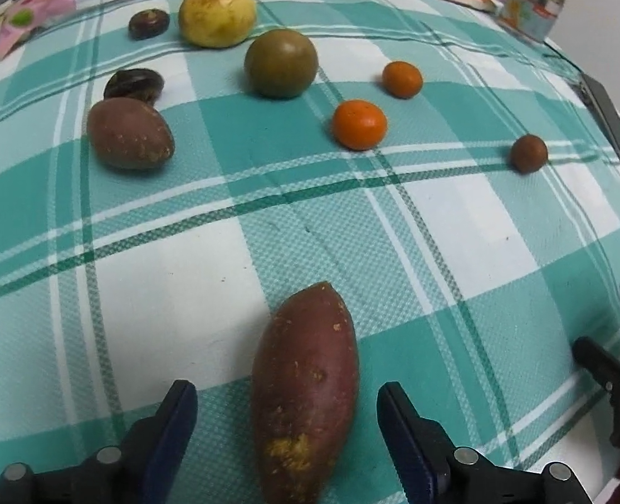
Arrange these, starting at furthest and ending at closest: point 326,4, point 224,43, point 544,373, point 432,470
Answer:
point 326,4 → point 224,43 → point 544,373 → point 432,470

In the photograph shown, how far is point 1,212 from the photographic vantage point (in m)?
0.151

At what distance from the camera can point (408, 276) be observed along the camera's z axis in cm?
16.6

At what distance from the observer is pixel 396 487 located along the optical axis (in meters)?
0.119

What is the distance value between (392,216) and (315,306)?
8.6cm

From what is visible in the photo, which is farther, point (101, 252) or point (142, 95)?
point (142, 95)

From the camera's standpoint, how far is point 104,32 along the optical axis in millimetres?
257

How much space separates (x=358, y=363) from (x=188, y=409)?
0.061 m

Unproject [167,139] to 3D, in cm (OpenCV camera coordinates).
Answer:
(-6.9, -5.8, 15.6)

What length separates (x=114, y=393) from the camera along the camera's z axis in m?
0.121

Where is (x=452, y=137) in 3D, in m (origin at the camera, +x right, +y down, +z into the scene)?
(0.104, -0.086, 0.228)

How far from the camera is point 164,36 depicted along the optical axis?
0.251 metres

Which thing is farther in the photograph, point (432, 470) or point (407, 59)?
point (407, 59)

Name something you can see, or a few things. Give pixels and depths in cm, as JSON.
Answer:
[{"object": "long red sweet potato", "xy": [302, 403], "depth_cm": 10.1}, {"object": "yellow fruit", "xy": [218, 15], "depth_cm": 21.0}, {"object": "round brown potato", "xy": [130, 133], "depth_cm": 14.9}, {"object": "green-brown fruit", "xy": [281, 62], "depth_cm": 18.9}, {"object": "small brown fruit", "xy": [528, 153], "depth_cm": 21.1}]

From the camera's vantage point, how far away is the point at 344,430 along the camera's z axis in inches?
4.15

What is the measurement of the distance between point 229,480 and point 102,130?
180mm

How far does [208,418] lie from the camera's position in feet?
0.405

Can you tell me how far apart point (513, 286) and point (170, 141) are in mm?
204
